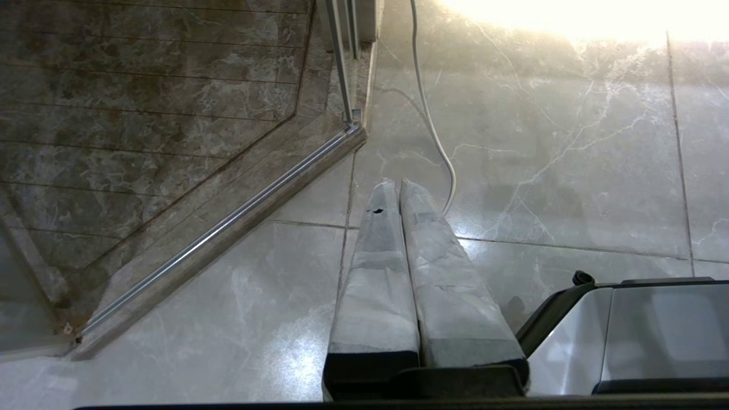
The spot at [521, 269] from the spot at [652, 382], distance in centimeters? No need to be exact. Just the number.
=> 27
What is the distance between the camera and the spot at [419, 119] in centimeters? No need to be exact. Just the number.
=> 69
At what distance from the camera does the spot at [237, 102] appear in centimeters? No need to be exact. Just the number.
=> 69
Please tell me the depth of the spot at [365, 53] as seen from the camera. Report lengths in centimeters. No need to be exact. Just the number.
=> 68
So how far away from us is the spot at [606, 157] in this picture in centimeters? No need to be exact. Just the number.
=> 66
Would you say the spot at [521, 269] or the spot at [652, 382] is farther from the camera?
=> spot at [521, 269]
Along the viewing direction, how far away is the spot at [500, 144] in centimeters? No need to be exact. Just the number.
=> 67
